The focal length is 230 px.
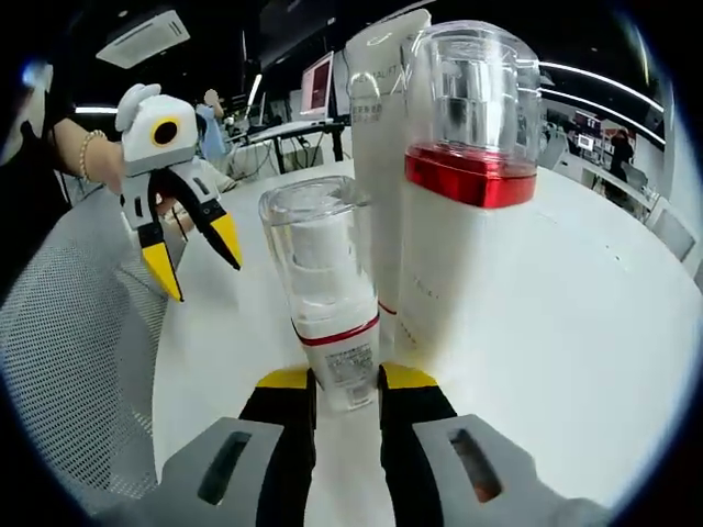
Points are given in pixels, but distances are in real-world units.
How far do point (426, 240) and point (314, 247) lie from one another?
34mm

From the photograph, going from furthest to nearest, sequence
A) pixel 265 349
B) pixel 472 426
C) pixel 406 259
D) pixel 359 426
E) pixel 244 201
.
pixel 244 201 > pixel 265 349 > pixel 359 426 > pixel 406 259 > pixel 472 426

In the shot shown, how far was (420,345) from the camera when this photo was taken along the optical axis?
94 mm

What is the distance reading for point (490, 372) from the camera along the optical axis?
0.401ft

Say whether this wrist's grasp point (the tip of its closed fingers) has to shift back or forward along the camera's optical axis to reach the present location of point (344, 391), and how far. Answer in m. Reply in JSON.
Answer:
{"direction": "back", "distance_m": 0.034}

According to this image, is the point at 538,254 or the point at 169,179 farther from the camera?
the point at 538,254

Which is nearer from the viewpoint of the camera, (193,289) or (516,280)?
(516,280)

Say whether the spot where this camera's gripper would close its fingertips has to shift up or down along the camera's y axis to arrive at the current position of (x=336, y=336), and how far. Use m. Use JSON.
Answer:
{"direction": "up", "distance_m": 0.031}

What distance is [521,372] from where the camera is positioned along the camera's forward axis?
0.376ft

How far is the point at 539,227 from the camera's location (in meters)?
0.26

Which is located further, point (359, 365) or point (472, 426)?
point (359, 365)

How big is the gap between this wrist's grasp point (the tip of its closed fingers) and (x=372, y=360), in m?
0.04

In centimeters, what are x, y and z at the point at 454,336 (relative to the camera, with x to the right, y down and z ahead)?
(4.0, 2.8, 7.9)

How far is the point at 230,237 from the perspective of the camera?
0.601ft

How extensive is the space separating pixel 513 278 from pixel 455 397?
0.465ft

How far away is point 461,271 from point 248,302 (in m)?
0.20

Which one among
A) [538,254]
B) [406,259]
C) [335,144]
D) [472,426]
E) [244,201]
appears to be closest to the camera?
[472,426]

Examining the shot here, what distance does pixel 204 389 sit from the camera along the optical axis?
0.13 meters

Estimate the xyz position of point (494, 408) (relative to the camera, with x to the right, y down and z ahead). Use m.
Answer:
(0.090, 0.089, 0.101)

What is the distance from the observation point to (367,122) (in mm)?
92

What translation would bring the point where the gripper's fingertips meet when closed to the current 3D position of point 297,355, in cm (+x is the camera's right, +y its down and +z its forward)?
(-4.8, 1.0, 2.8)

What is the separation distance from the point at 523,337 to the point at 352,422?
0.14 m

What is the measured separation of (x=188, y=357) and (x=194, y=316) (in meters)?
0.05

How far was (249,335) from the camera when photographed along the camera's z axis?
0.566ft

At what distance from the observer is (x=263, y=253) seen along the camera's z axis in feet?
0.90

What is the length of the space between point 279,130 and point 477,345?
0.80 meters

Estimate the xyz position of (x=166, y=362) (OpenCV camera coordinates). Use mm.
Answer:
(-163, 88, 147)
